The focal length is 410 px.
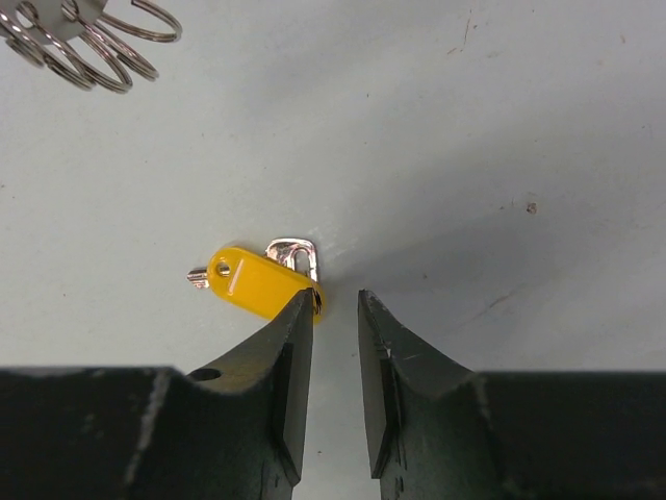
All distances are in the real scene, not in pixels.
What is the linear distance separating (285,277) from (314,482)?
0.281 feet

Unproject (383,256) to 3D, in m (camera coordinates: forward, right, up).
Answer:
(0.160, 0.018, -0.001)

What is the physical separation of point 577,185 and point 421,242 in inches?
2.43

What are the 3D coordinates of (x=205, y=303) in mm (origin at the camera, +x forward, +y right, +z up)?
(167, -54, -21)

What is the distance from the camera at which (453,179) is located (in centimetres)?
15.6

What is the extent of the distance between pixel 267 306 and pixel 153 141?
0.272ft

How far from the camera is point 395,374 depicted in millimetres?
75

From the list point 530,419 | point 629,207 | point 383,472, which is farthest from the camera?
point 629,207

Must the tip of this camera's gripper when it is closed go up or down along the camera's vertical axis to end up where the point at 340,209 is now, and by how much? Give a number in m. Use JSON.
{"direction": "up", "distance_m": 0.034}

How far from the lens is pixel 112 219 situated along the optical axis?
0.17 metres

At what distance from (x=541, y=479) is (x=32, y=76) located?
0.22 meters

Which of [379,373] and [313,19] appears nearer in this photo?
[379,373]

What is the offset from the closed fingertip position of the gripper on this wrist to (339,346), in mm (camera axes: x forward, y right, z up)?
(13, 2, -20)

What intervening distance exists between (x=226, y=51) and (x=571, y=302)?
167 mm

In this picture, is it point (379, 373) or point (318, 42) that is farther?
point (318, 42)

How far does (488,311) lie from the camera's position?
0.515ft

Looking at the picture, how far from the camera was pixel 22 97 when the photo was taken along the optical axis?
171 millimetres

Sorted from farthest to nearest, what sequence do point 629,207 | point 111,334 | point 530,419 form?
point 111,334 > point 629,207 > point 530,419

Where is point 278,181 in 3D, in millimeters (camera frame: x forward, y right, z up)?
(162, -24, 28)

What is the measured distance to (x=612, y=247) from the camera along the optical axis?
15.2 centimetres

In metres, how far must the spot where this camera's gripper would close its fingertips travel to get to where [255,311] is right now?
0.03

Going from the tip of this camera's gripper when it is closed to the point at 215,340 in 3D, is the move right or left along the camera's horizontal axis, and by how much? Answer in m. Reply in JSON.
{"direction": "left", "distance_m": 0.049}

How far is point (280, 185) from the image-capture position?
0.531 ft

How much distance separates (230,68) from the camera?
162 millimetres

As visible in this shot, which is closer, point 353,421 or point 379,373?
point 379,373

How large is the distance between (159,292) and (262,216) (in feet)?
0.18

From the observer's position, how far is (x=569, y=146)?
0.500ft
